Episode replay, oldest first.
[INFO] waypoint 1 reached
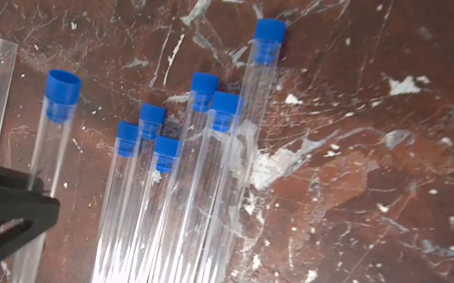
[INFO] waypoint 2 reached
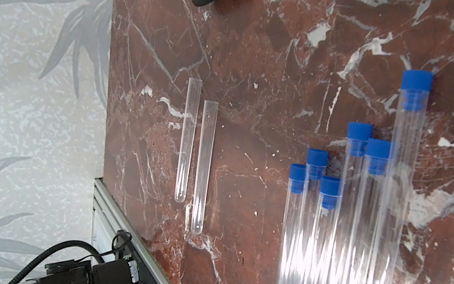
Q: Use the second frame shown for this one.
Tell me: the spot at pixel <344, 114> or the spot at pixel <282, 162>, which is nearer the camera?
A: spot at pixel <344, 114>
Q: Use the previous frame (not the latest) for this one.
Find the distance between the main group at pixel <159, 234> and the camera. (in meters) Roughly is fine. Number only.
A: 0.24
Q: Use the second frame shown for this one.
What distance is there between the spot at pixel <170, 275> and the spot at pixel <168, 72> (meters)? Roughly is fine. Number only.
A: 0.27
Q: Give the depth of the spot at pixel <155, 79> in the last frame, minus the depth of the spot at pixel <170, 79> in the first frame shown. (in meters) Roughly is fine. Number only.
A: 0.23
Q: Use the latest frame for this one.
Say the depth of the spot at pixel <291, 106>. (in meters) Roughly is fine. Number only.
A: 0.25
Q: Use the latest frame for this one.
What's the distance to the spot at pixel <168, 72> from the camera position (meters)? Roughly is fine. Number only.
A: 0.44
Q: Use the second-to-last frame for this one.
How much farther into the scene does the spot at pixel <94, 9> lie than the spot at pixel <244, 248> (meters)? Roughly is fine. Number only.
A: 0.05
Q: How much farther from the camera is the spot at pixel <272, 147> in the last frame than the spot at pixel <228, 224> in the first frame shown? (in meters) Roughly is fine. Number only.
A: 0.04
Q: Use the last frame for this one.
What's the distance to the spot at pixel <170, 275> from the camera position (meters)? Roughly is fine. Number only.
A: 0.44
